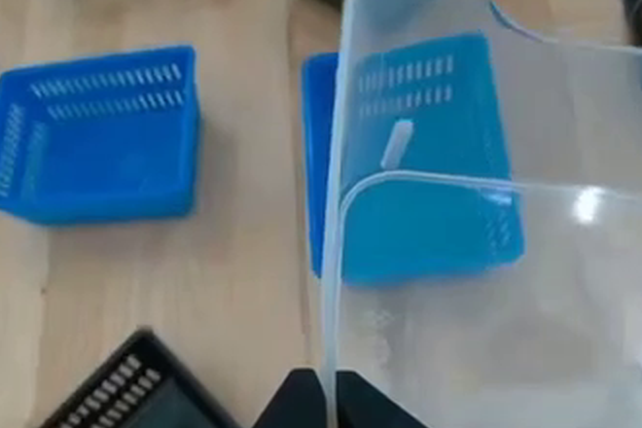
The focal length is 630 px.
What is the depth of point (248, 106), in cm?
47.5
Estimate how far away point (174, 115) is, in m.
0.483
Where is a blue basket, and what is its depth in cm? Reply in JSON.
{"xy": [92, 129], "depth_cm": 49.2}
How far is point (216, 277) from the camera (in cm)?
43.6
